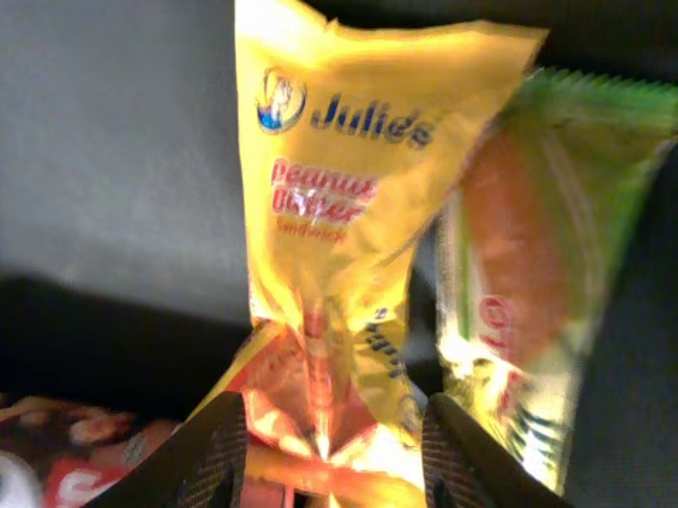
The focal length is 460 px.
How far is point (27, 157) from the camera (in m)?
0.121
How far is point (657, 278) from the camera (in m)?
0.104
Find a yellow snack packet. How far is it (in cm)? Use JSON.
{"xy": [370, 103], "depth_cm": 9.4}
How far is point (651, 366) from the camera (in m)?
0.104
